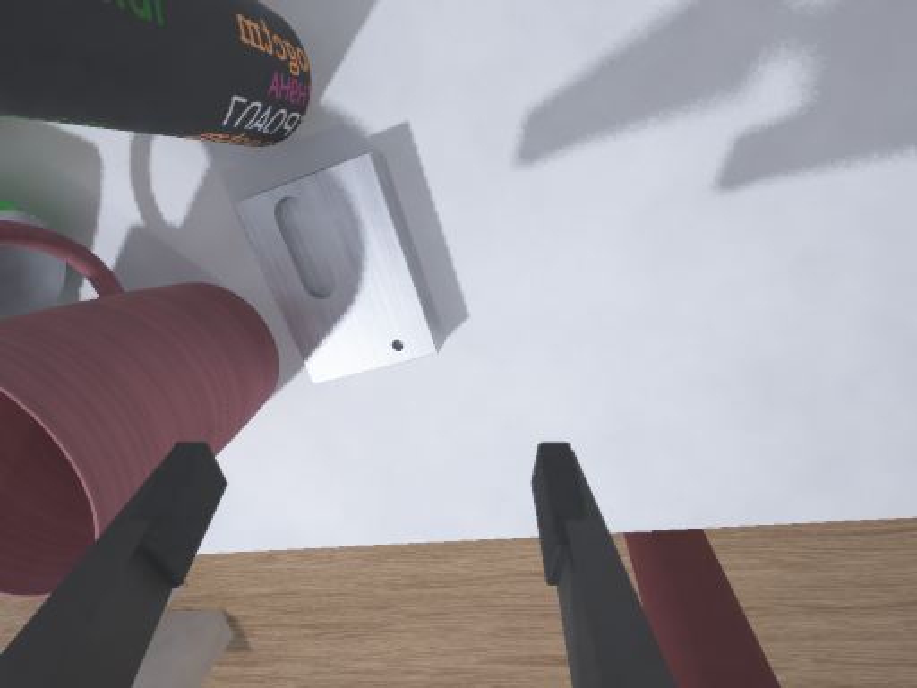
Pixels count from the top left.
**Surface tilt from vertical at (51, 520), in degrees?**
1

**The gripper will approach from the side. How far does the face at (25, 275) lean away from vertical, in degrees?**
0

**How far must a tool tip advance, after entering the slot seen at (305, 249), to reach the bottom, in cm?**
0.6

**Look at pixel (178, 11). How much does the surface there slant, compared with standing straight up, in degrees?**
0

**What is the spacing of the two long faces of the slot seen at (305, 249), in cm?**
1.6

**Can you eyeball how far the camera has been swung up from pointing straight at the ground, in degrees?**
21

